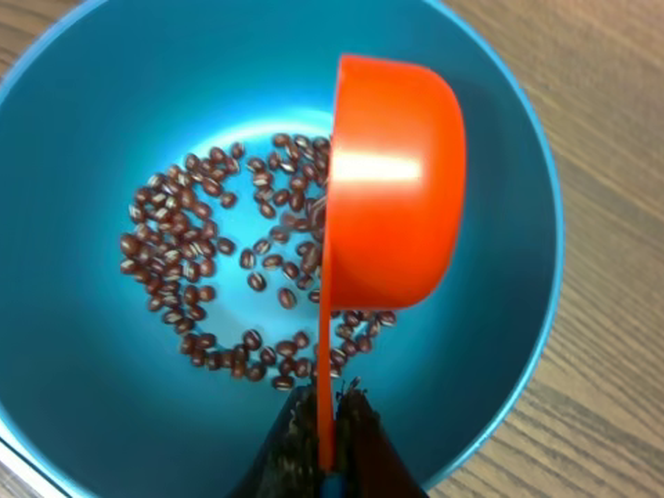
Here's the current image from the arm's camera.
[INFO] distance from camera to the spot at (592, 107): 241 mm.
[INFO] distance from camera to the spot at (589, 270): 223 mm.
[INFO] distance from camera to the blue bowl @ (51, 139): 144 mm.
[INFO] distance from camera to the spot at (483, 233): 155 mm.
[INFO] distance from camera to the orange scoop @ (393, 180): 84 mm.
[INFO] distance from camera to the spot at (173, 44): 157 mm.
